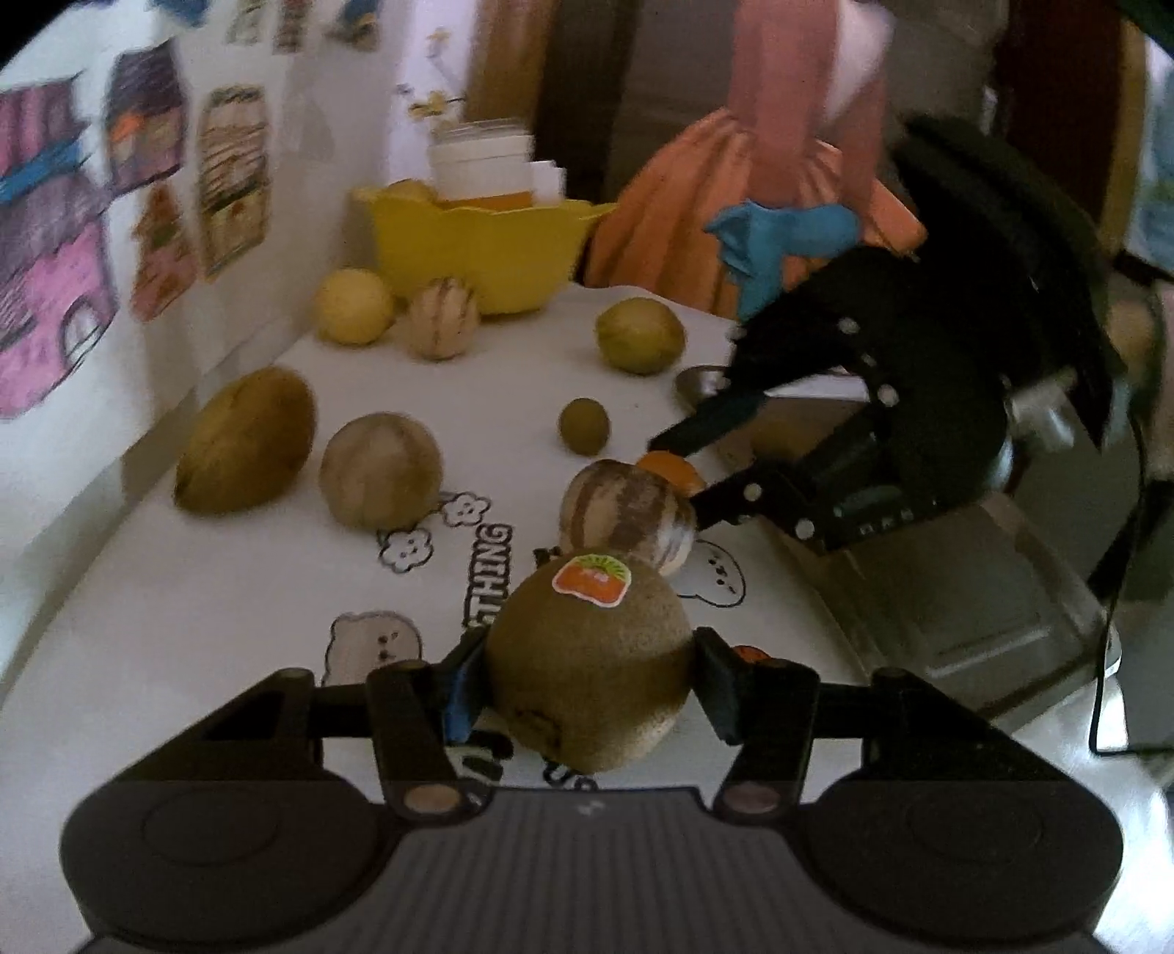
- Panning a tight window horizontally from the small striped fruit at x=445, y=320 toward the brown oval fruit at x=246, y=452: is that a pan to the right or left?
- left
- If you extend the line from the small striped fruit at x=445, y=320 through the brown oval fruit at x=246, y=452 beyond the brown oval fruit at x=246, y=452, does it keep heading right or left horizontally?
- left
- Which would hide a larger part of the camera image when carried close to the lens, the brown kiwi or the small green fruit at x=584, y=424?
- the brown kiwi
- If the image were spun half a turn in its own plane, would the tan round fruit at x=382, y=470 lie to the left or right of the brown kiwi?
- right
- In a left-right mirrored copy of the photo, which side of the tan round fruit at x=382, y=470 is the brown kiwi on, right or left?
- left
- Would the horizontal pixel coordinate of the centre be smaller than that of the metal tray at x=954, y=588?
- yes
